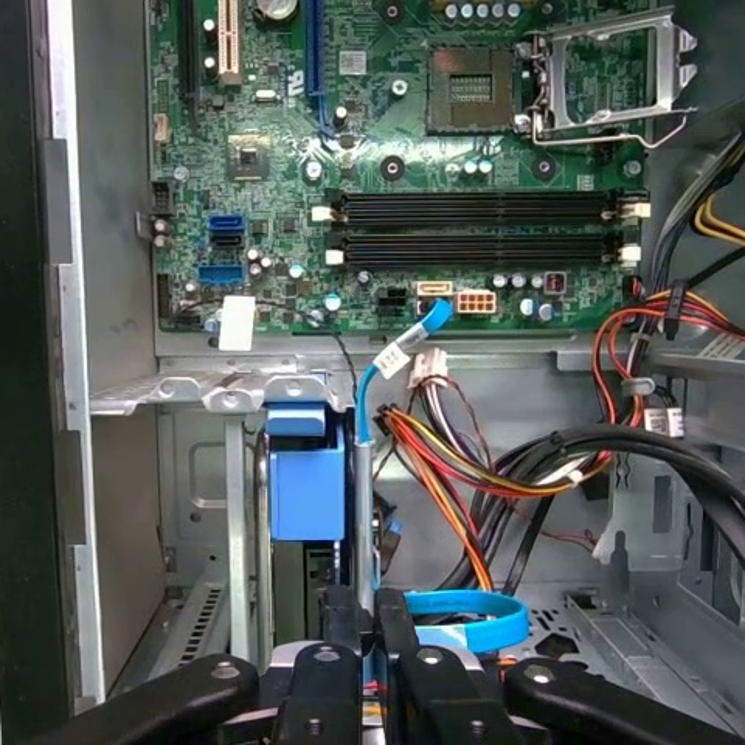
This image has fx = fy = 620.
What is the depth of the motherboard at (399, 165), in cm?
30.9
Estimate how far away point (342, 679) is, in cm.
10.4
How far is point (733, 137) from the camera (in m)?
0.294
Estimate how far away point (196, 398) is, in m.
0.173
